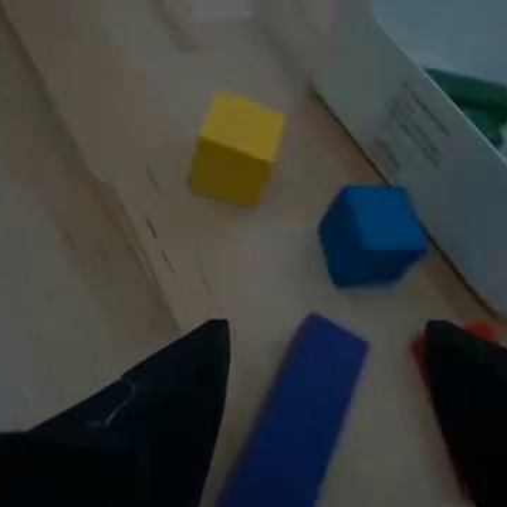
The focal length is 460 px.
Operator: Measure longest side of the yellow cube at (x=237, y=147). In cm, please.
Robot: 4.2 cm
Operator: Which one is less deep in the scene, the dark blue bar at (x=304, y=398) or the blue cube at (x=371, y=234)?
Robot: the dark blue bar
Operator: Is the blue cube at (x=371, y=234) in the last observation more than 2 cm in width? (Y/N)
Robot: Y
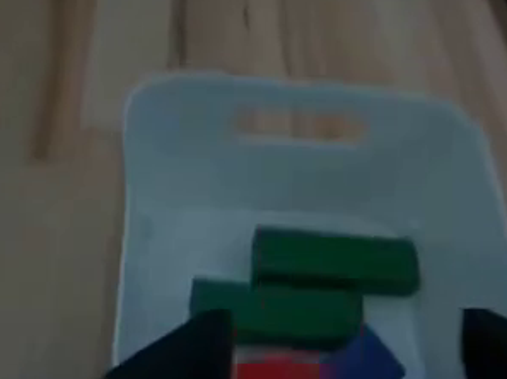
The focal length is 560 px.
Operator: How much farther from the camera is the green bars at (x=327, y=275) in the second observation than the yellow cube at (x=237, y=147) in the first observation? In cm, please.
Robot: 7.4 cm
